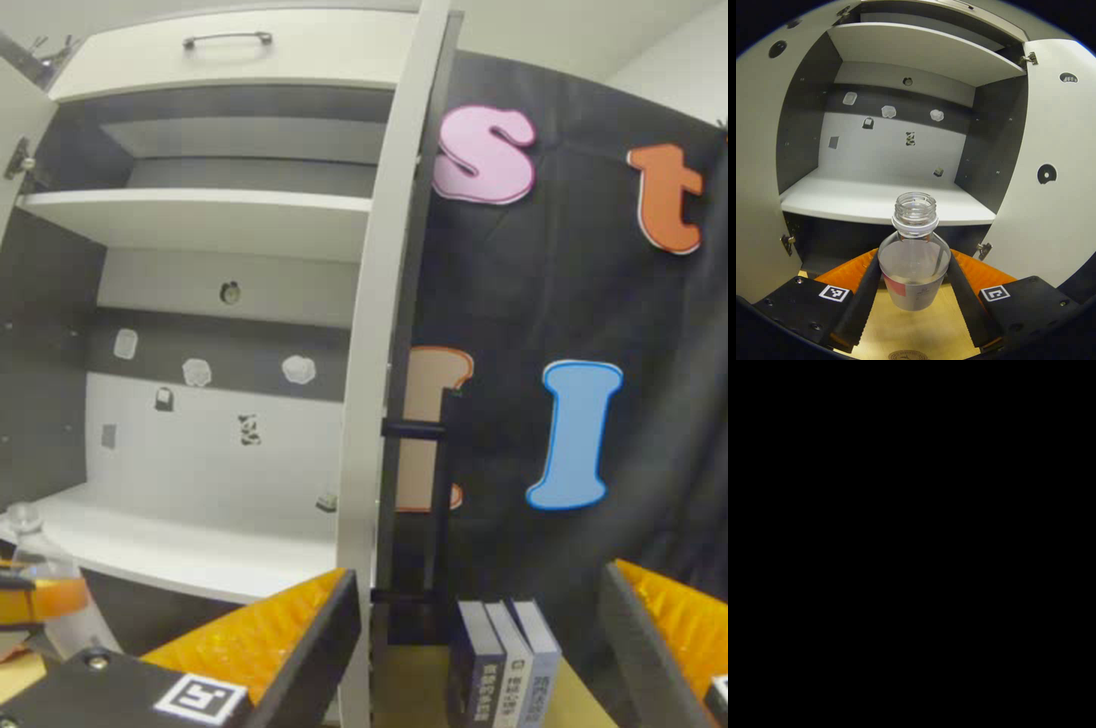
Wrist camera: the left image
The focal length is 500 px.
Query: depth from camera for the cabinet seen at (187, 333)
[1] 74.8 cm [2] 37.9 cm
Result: [1]
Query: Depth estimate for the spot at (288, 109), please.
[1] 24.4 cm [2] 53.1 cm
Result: [2]
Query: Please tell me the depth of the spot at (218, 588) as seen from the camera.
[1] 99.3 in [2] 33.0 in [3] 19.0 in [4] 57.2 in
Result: [3]
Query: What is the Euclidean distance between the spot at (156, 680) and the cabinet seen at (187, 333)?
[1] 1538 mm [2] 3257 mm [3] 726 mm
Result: [3]
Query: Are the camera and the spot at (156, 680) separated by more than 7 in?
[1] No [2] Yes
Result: [1]
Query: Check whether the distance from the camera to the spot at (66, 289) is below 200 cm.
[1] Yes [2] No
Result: [1]
